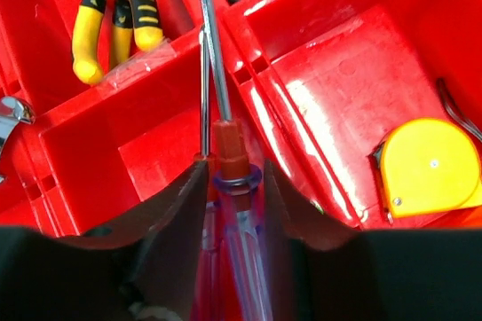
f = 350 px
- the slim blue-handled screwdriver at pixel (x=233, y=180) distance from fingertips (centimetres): 1
